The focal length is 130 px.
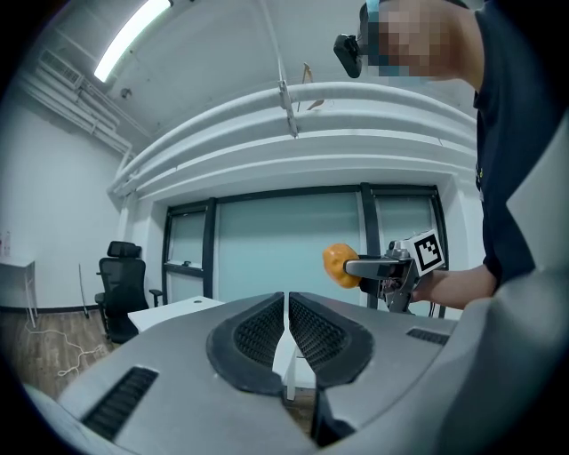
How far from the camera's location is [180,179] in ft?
4.54

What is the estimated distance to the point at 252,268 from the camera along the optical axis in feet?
4.50

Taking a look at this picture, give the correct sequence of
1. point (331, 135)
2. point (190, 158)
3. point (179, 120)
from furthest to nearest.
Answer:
point (179, 120) → point (190, 158) → point (331, 135)

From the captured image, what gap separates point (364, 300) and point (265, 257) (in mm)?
1087

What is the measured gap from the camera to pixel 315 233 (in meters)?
1.30

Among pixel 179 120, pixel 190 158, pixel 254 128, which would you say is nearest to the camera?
pixel 254 128

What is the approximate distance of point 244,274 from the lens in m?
1.38

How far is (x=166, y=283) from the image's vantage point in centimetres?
155.5

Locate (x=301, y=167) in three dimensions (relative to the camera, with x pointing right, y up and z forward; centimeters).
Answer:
(14.0, 50.9, 107.9)

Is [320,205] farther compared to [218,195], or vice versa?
[218,195]

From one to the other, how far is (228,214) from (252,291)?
0.93 m

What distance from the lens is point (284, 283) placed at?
1275 mm

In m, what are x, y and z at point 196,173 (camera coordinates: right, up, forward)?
(-1.042, 0.626, 1.338)

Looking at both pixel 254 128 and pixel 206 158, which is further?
pixel 206 158

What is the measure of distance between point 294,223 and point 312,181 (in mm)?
450

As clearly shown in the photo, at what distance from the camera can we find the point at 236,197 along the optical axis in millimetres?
1511

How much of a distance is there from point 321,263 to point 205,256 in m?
1.28

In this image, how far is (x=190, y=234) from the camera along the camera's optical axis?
1627mm

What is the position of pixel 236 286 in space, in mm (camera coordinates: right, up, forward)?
(-549, -664, 1374)

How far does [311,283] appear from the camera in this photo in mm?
1226

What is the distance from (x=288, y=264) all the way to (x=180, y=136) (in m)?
1.49

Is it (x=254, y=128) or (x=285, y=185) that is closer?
(x=254, y=128)

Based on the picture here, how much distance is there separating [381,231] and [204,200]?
6.911 ft
